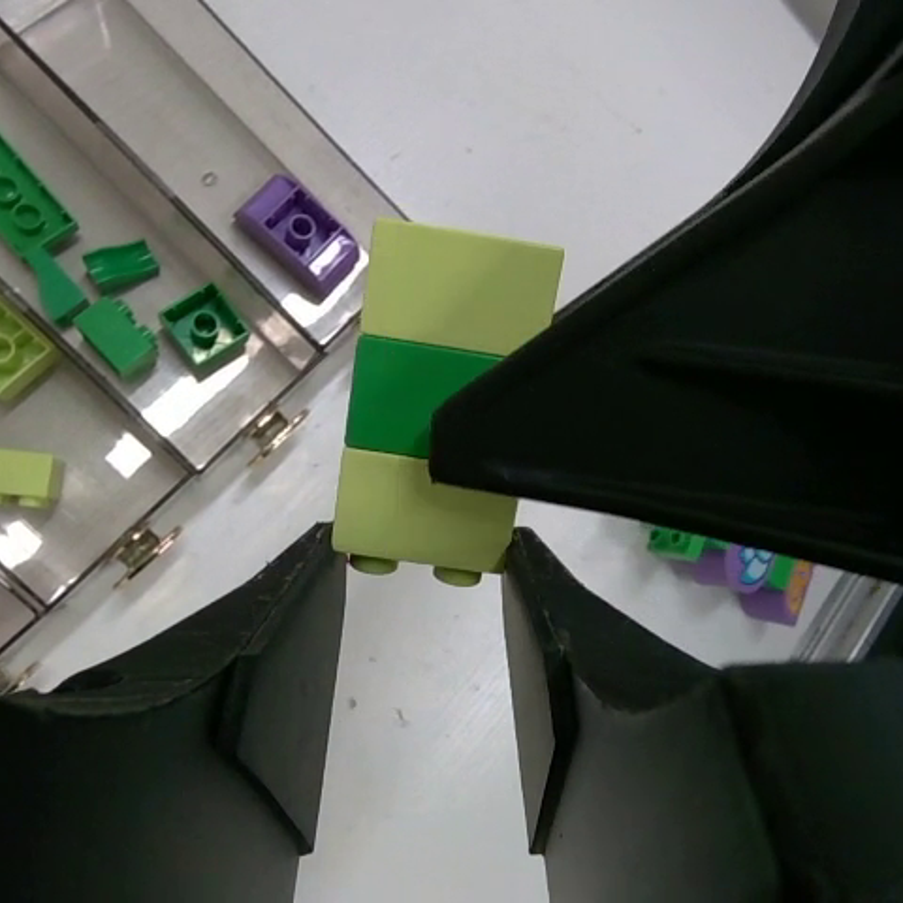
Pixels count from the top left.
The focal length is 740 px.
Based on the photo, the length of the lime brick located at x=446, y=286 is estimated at 0.031 metres.
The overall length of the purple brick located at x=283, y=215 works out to 0.061 metres.
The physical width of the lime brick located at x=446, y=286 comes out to 0.019 metres.
